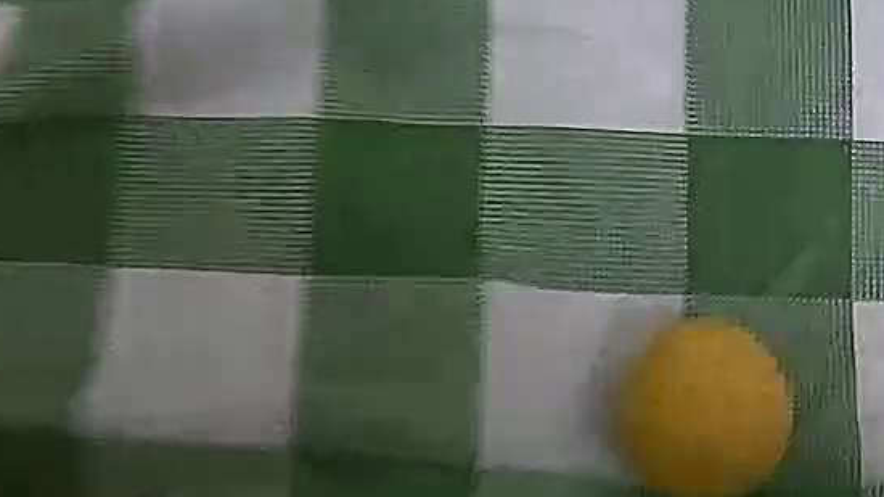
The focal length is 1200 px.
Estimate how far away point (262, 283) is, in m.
0.190
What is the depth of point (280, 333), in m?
0.188
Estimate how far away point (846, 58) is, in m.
0.204
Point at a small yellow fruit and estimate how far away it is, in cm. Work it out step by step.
Pixel: (706, 412)
Opposite edges: (635, 347), (770, 483)
Apparent size = sqrt((770 - 635)^2 + (483 - 347)^2) = 192 px
True size: about 2.9 cm
Depth = focal length * true size / apparent size = 1200 * 2.9 / 192 = 18.1 cm
